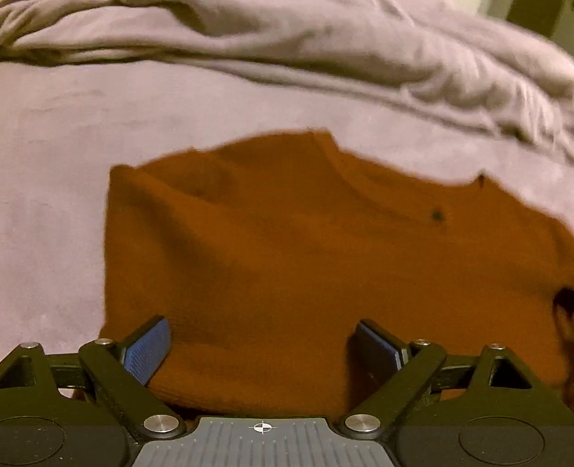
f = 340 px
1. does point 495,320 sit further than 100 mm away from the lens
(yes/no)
yes
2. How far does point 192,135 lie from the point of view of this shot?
291 mm
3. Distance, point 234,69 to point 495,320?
401 mm
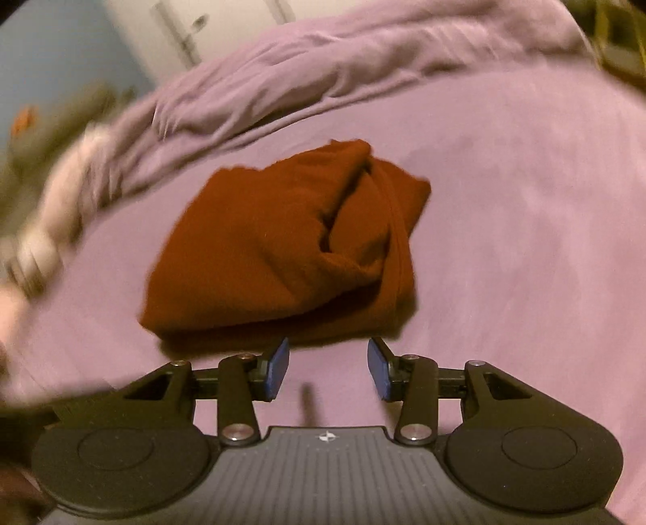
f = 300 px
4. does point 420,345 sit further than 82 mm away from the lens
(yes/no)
yes
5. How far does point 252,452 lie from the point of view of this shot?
51 mm
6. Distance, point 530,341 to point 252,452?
177 mm
